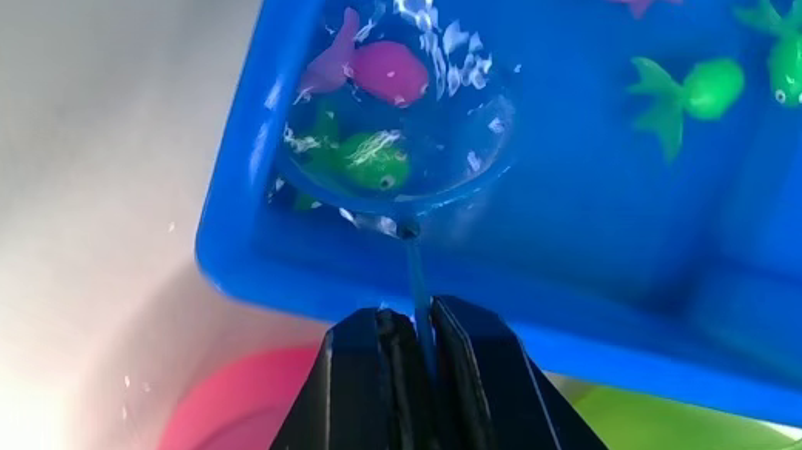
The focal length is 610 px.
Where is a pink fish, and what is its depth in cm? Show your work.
Position in the image: (386, 74)
Opposite edges: (324, 49), (408, 105)
Span in the image = √((408 − 324)² + (105 − 49)²) = 101 px
True span ≈ 2.8 cm
Distance from the camera = focal length × true span ÷ span in the image = 610 × 2.8 ÷ 101 = 16.9 cm
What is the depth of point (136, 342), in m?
0.182
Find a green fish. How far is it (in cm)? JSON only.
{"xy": [372, 159], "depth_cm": 17.4}
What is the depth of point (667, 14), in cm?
18.6
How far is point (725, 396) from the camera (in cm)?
15.2
